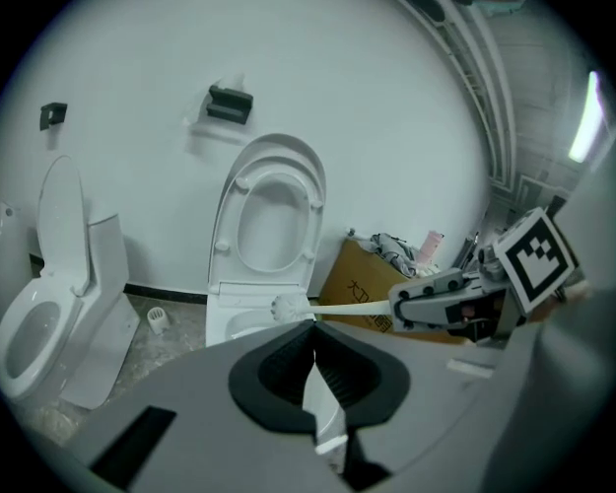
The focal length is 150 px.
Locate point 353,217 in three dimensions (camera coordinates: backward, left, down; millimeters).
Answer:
(-905, -285, -183)

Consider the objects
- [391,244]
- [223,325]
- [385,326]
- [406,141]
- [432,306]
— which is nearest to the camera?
[432,306]

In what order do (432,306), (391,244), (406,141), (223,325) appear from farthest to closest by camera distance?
(406,141)
(391,244)
(223,325)
(432,306)

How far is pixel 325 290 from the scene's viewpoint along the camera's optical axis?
108.6cm

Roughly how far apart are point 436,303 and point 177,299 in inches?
45.93

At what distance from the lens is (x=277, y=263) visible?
569 mm

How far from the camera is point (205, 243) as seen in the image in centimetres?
67.2

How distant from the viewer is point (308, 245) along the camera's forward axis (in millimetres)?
558

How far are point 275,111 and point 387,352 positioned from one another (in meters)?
0.805

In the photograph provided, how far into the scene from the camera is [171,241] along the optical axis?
23.59 inches

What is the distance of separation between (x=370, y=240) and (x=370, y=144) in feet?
1.860

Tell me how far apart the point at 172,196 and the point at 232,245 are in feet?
1.475

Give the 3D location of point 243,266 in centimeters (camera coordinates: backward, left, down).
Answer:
(-47.6, 21.6, 6.8)

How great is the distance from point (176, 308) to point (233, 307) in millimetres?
648

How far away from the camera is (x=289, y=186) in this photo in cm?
51.2

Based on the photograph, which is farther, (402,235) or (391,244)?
(402,235)

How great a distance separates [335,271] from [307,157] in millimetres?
748

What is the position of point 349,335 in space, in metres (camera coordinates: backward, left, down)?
(-0.081, -0.025, 0.054)

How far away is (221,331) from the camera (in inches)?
14.02

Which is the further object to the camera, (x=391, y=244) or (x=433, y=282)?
(x=391, y=244)

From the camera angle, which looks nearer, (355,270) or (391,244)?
(391,244)

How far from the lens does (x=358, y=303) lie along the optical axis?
77.2 cm

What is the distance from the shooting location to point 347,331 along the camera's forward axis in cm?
8.7
